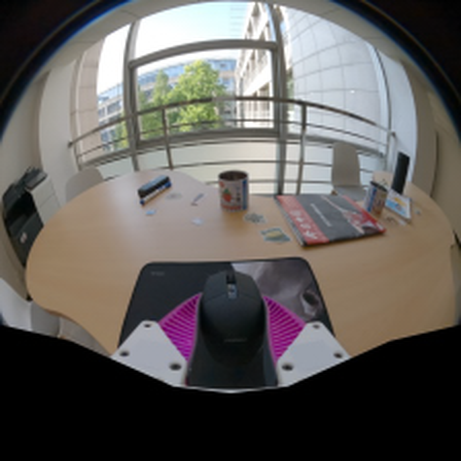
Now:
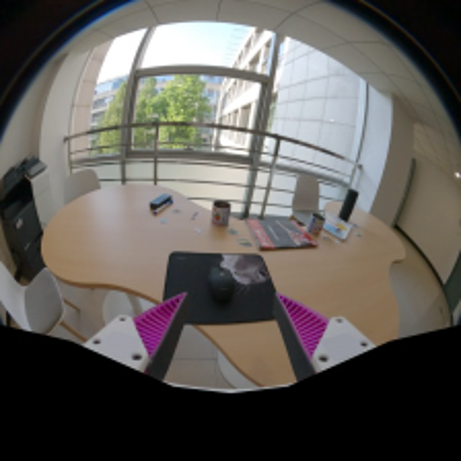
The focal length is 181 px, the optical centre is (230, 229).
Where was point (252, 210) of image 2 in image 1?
[286, 190]
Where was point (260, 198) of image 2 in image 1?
[293, 175]
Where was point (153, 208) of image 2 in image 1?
[141, 197]
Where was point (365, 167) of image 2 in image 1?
[398, 135]
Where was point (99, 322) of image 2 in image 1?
hidden
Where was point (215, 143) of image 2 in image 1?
[233, 117]
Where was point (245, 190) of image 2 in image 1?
[276, 167]
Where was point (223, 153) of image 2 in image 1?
[244, 127]
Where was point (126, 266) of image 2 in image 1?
[85, 288]
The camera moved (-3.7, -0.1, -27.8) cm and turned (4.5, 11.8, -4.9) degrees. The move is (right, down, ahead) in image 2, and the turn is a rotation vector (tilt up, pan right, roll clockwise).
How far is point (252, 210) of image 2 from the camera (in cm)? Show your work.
In image 1: (286, 190)
Lens distortion: small
Corrected for the turn = (286, 190) rotated by (-4.5, -11.8, 4.9) degrees = (249, 209)
Parallax in x = 249 - 252 = -3 px, too small to triangulate
Estimated depth ≈ 226.0 cm
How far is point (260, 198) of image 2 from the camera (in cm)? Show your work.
In image 1: (293, 175)
Lens distortion: too large to triangulate
Estimated depth ≈ 217.5 cm
